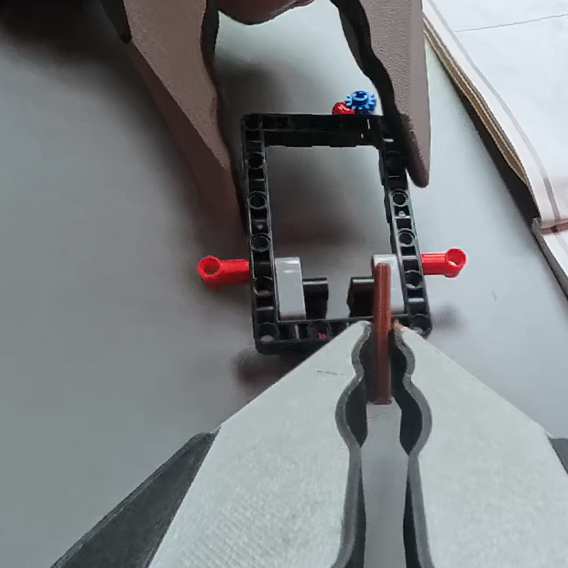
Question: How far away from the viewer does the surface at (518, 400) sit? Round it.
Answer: Estimated at 17 centimeters.

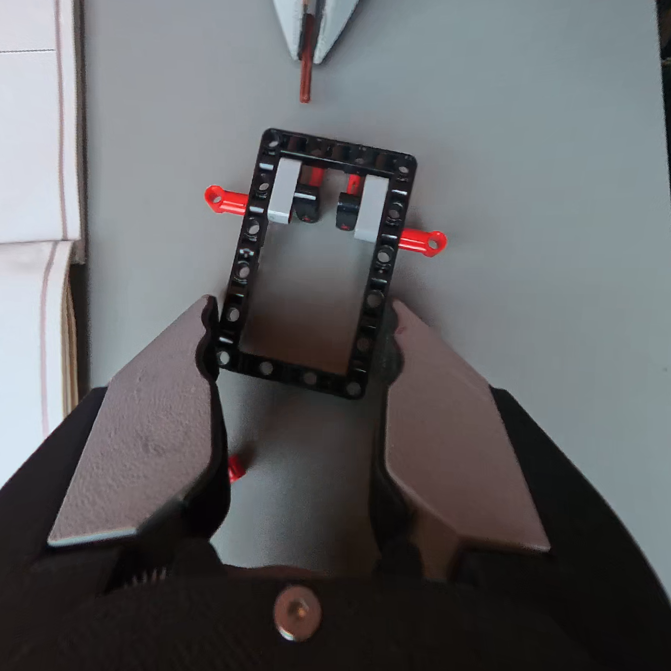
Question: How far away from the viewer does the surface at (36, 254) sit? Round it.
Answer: Estimated at 14 centimeters.

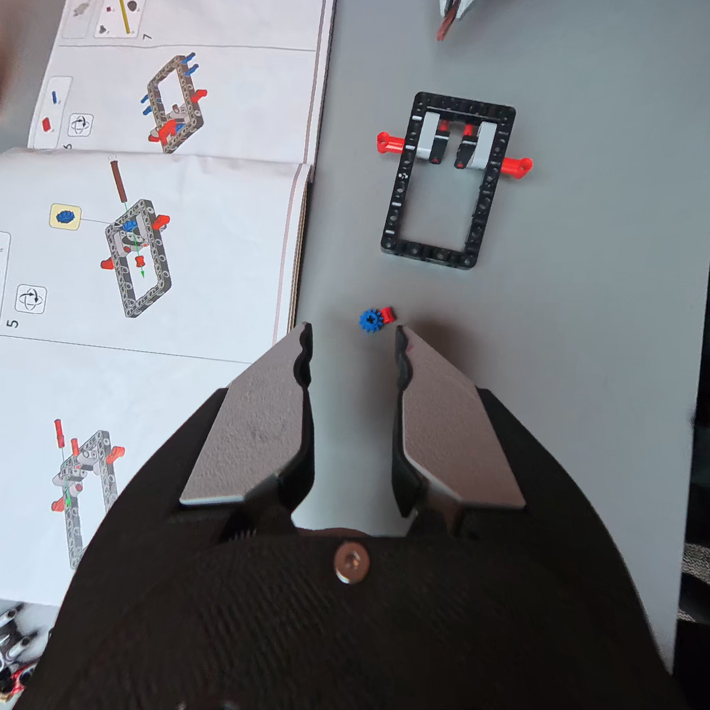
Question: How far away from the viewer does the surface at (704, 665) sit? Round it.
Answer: Estimated at 14 centimeters.

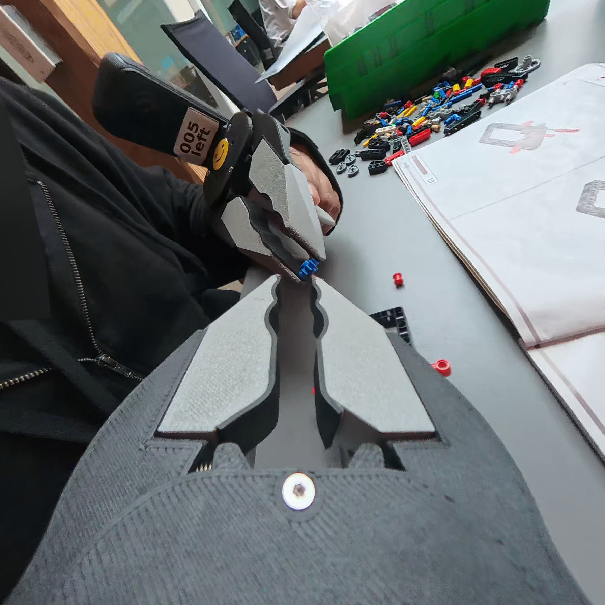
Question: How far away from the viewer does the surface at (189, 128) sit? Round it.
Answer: Estimated at 21 centimeters.

